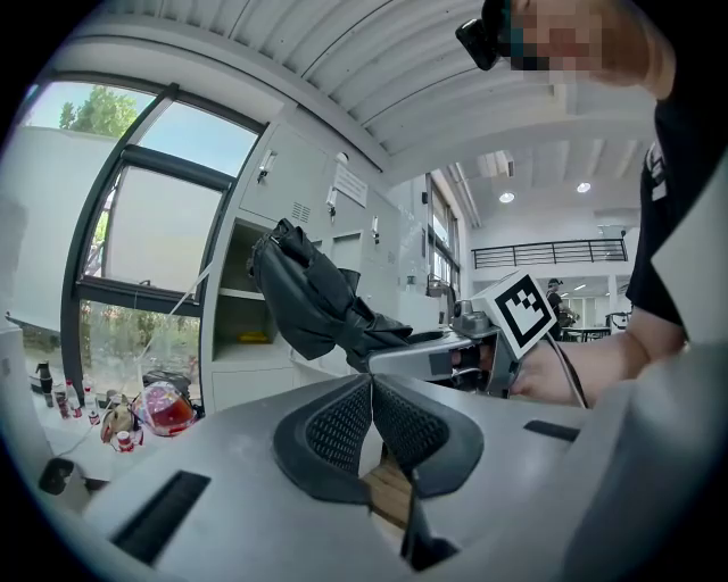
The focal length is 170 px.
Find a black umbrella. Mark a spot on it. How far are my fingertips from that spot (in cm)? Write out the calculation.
Where the fingertips would meet: at (377, 369), depth ≈ 11.0 cm
Black umbrella: at (312, 300), depth ≈ 15.7 cm
Ahead = object depth - fingertip depth = 15.7 - 11.0 = 4.7 cm
Right of the fingertips ≈ -5.8 cm
Down from the fingertips ≈ -4.4 cm
Total distance = √(ahead² + right² + down²) = √(4.7² + (-5.8)² + (-4.4)²) = 8.7 cm
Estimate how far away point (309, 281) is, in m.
0.154
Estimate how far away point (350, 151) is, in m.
1.404
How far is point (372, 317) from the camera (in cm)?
17.1
